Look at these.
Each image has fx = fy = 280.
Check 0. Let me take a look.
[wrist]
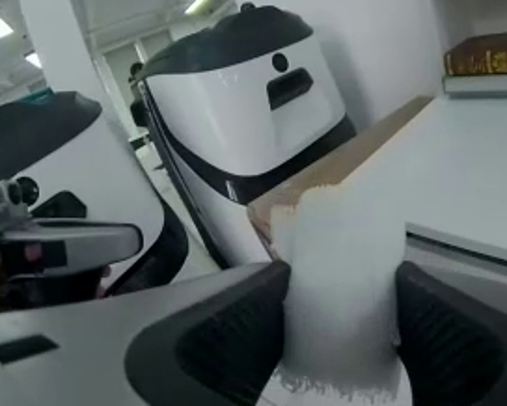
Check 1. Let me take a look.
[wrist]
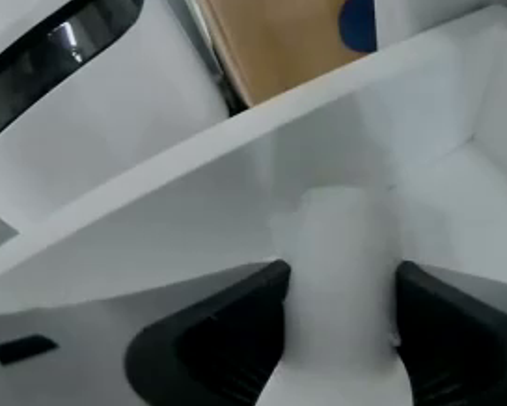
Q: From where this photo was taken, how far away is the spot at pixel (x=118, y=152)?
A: about 0.537 m
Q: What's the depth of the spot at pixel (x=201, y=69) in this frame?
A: about 0.612 m
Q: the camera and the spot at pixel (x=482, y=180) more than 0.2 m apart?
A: no
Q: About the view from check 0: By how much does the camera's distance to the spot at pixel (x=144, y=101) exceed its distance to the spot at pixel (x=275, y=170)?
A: about 0.116 m
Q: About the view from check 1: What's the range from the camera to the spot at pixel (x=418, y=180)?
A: about 0.122 m
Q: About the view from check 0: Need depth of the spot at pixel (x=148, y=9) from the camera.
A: about 4.540 m
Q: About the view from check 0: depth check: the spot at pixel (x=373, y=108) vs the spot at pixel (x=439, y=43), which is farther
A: the spot at pixel (x=373, y=108)
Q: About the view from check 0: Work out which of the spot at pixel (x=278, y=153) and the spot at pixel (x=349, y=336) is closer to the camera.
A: the spot at pixel (x=349, y=336)
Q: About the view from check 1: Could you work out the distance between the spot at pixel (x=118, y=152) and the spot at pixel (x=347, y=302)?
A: about 0.541 m
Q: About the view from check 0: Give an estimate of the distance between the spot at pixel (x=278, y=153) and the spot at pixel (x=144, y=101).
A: about 0.465 m
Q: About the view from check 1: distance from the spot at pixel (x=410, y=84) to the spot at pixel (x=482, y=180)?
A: about 0.068 m
